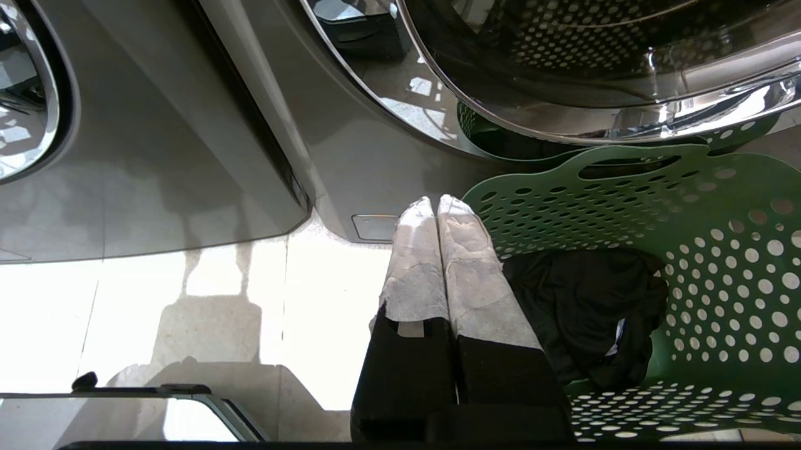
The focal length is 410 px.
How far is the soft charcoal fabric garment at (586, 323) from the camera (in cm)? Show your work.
Physical span ≈ 18.8 cm
Edge pixels: (584, 251), (588, 377)
Span in pixels = sqrt((588 - 584)^2 + (377 - 251)^2) = 126 px
Distance from the camera = focal length * physical span / span in pixels = 410 * 18.8 / 126 = 61.2 cm
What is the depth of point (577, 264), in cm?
61.5
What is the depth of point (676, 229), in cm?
56.1
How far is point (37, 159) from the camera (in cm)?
40.7
